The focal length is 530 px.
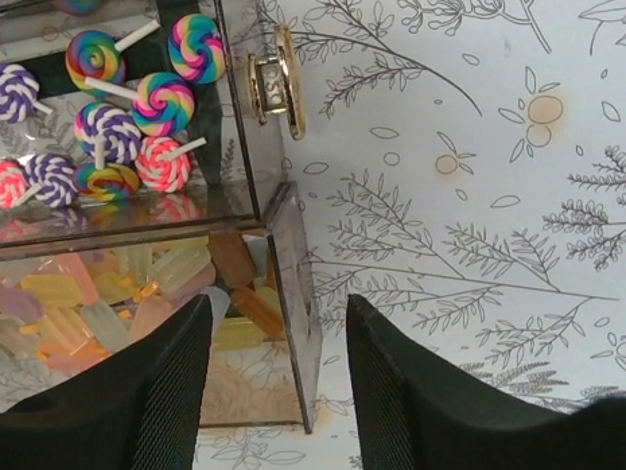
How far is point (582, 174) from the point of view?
8.58 inches

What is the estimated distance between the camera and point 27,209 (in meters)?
0.25

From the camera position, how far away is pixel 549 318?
0.779 feet

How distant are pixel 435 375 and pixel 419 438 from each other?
0.91 inches

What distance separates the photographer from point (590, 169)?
217 mm

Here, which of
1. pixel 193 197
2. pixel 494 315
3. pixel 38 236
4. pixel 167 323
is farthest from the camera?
pixel 494 315

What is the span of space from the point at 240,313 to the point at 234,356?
31 mm

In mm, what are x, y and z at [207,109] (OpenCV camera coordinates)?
(-45, -53, 222)

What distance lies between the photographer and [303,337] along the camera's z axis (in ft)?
0.67

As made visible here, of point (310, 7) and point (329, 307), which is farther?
point (329, 307)

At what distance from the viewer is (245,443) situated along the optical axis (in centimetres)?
27.3

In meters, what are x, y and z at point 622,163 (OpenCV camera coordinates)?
(0.122, -0.028, 0.215)

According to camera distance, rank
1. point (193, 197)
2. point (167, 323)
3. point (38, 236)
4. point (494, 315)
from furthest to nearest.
point (494, 315)
point (193, 197)
point (38, 236)
point (167, 323)

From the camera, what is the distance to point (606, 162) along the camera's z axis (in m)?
0.22

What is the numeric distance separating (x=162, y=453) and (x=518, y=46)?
0.19 metres

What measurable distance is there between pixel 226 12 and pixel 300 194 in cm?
8.8

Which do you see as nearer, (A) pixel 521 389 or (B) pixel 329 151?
(B) pixel 329 151

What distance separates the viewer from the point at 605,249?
226 mm

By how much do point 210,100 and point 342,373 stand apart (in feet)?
0.46

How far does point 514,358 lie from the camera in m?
0.24

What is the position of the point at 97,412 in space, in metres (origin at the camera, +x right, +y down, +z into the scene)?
(-0.028, 0.023, 0.066)

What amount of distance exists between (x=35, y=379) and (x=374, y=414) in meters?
0.24

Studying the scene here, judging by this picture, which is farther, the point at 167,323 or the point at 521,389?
the point at 521,389
